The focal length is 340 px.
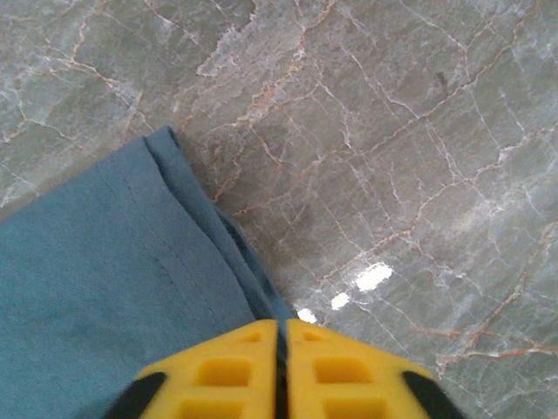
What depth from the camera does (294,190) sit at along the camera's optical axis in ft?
0.416

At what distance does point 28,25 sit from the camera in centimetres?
11.0

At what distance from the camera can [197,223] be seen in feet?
0.383

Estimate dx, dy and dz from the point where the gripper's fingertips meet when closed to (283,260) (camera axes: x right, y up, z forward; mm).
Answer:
(0, 15, 37)

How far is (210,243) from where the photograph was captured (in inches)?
4.56

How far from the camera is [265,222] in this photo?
12.8 centimetres

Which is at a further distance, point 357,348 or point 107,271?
point 107,271

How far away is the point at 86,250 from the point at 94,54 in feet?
0.215

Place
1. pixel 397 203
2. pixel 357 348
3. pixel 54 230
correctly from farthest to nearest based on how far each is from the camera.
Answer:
1. pixel 397 203
2. pixel 54 230
3. pixel 357 348

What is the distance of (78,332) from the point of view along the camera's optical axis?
0.372ft

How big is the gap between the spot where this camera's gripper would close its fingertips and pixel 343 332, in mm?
53

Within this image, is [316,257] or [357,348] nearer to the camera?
[357,348]

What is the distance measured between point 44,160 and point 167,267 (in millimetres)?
57

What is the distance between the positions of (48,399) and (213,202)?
0.087 m

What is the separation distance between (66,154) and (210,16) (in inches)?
2.70

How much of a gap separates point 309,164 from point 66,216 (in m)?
0.084

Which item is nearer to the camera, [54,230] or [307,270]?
[54,230]

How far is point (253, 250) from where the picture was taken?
128 mm

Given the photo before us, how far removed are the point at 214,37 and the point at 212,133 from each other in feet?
0.106

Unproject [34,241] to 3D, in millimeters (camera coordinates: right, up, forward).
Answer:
(-81, -11, 110)

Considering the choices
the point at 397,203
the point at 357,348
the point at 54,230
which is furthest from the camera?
the point at 397,203

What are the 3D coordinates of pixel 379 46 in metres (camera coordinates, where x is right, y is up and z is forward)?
(0.035, 0.058, 0.122)

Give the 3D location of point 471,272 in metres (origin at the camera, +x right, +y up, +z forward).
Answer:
(0.078, -0.027, 0.139)

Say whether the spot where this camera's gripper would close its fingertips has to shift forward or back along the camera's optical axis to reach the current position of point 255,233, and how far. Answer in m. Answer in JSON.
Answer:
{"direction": "forward", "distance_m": 0.034}

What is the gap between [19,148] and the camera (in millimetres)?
115

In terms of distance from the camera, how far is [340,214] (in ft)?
0.426

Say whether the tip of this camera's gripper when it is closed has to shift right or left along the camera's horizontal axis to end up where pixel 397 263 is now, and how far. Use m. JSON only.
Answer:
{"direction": "right", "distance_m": 0.045}
